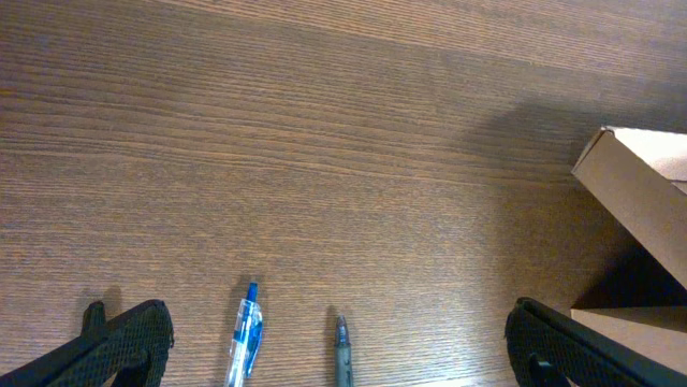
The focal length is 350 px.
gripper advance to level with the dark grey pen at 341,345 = 8 cm
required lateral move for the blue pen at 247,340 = left
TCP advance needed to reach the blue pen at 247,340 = 7 cm
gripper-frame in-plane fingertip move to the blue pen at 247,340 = left 6 cm / down 9 cm
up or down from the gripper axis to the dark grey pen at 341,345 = down
